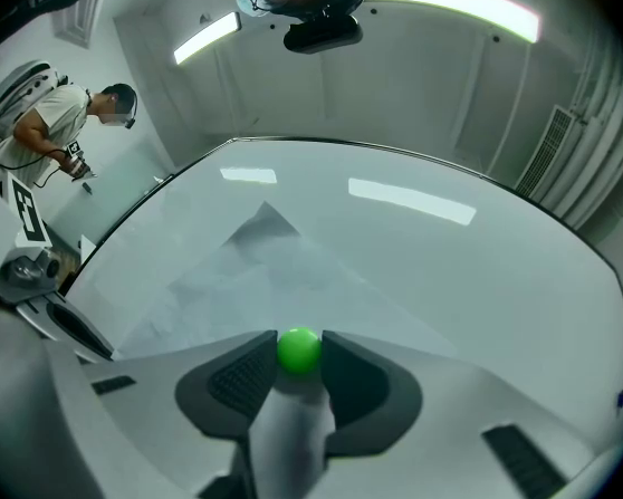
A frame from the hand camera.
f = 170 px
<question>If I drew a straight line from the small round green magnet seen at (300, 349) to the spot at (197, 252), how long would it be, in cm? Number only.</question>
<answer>15.2</answer>
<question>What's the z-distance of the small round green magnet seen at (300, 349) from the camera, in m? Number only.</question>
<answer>0.098</answer>
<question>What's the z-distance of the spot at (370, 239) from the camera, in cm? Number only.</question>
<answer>15.8</answer>
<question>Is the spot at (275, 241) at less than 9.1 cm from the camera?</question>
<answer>No</answer>
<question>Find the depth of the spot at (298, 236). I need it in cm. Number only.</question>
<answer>16.8</answer>
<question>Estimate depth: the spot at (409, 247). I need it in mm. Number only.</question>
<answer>149</answer>
